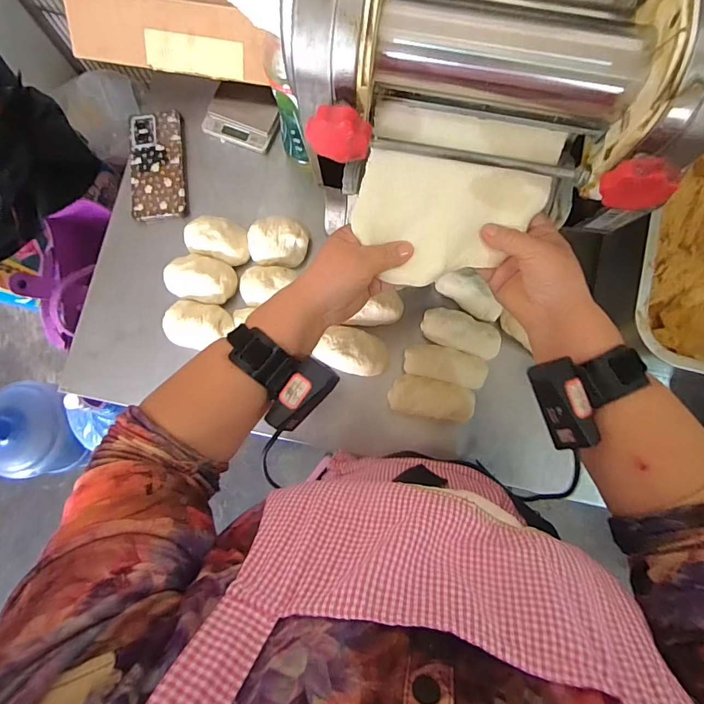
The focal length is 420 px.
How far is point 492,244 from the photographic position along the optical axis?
0.377 metres

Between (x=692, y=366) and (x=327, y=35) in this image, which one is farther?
(x=692, y=366)

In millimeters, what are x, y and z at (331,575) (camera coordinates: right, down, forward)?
(-12, 131, 244)

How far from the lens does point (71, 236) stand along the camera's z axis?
76.2 cm

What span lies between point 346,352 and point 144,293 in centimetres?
30.7

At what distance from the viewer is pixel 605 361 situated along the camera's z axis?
0.327 metres

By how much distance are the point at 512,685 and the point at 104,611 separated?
0.661 feet

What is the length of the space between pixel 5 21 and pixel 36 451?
0.952 metres

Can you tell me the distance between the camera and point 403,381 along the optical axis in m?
0.550

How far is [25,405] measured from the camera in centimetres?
96.8

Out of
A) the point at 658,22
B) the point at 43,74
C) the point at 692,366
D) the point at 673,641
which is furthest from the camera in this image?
the point at 43,74

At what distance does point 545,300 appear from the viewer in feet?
1.156

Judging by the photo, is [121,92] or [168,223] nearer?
[168,223]

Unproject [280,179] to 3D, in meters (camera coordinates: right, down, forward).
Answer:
(-0.108, -0.260, 0.631)

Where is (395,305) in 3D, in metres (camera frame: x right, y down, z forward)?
(0.058, -0.063, 0.562)

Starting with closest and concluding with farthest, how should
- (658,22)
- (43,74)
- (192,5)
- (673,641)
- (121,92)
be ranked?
(673,641), (658,22), (192,5), (121,92), (43,74)

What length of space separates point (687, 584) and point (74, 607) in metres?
0.358

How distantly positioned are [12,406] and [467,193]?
110.5 centimetres

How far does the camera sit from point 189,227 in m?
0.572

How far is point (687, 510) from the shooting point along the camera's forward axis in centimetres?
28.5

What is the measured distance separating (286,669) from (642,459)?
27.4cm

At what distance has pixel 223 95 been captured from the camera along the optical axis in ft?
2.092

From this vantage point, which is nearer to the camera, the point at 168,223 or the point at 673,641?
the point at 673,641
